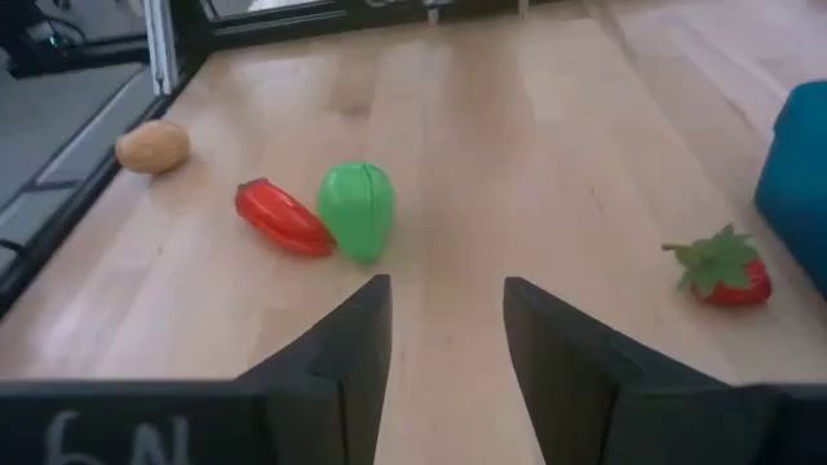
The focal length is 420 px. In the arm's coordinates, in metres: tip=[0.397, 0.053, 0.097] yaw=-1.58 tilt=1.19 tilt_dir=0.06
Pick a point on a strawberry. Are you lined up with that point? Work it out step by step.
Strawberry: at (725, 275)
Going straight down, the gripper lands at: (475, 450)
Gap right in the picture ~ 0.125 m
Gap up in the picture ~ 0.061 m
Picture right, in the arm's axes = (cos(yaw), sin(yaw)) = (cos(-1.58), sin(-1.58)) = (-0.009, -1.000)
Picture up, in the arm's axes = (-sin(yaw), cos(yaw)) = (1.000, -0.009)
Move = gap right * picture right + gap up * picture up = 0.125 * (-0.009, -1.000) + 0.061 * (1.000, -0.009) = (0.060, -0.126) m
Goal = tip + move = (0.397, 0.053) + (0.060, -0.126) = (0.457, -0.073) m
Length of the move = sqrt(0.060**2 + (-0.126)**2) = 0.140 m
Lined up (within 0.02 m)? 0.140 >= 0.02, so no
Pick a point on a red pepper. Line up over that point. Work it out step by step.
Red pepper: at (272, 211)
Going straight down, the gripper lands at: (475, 450)
Gap right in the picture ~ -0.118 m
Gap up in the picture ~ 0.145 m
Picture right, in the arm's axes = (cos(yaw), sin(yaw)) = (cos(-1.58), sin(-1.58)) = (-0.009, -1.000)
Picture up, in the arm's axes = (-sin(yaw), cos(yaw)) = (1.000, -0.009)
Move = gap right * picture right + gap up * picture up = -0.118 * (-0.009, -1.000) + 0.145 * (1.000, -0.009) = (0.146, 0.117) m
Goal = tip + move = (0.397, 0.053) + (0.146, 0.117) = (0.543, 0.170) m
Length of the move = sqrt(0.146**2 + 0.117**2) = 0.187 m
Lined up already (within 0.02 m)? 0.187 >= 0.02, so no
